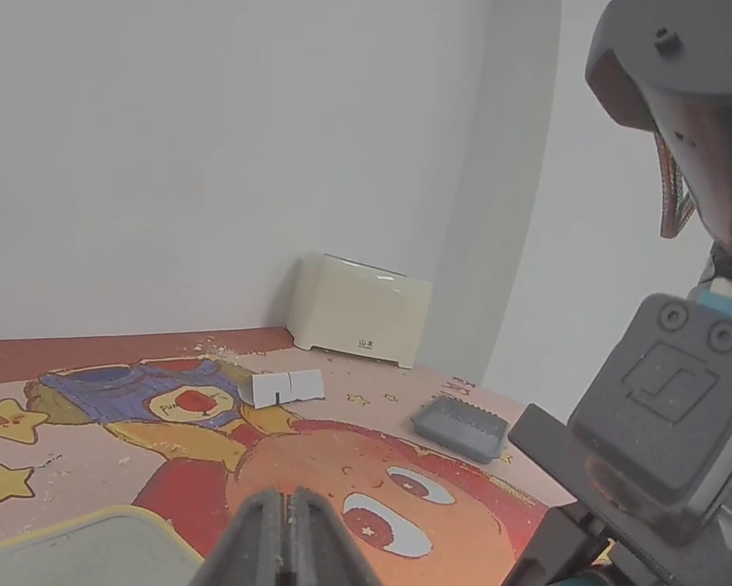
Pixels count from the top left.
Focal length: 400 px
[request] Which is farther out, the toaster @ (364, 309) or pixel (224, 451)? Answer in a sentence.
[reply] Between pixel (224, 451) and the toaster @ (364, 309), the one that lies farther from the camera is the toaster @ (364, 309).
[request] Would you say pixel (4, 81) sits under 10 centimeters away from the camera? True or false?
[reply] False.
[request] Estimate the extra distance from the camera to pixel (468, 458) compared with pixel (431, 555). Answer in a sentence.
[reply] Along the optical axis, pixel (468, 458) is offset behind pixel (431, 555) by 18 centimeters.
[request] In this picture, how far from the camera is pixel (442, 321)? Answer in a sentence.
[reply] In this image, the depth of pixel (442, 321) is roughly 150 centimeters.
